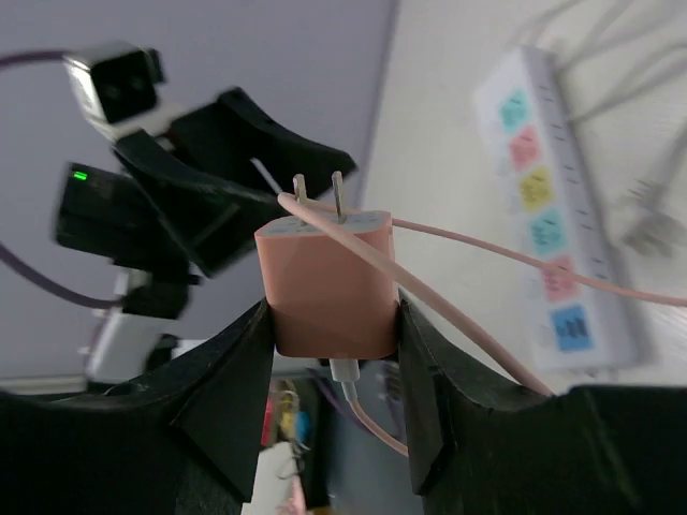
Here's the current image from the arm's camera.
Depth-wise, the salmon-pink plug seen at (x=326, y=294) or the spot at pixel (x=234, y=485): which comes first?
The spot at pixel (x=234, y=485).
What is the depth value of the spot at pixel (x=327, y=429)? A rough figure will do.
About 95cm.
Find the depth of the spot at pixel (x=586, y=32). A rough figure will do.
About 37cm.
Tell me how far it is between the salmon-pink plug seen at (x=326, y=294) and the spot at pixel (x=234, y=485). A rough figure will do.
About 6cm.
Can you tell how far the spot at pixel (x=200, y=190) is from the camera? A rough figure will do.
About 24cm.
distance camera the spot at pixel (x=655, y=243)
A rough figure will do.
About 31cm.
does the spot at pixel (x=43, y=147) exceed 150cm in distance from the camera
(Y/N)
N.
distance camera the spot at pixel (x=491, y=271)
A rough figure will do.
About 47cm.
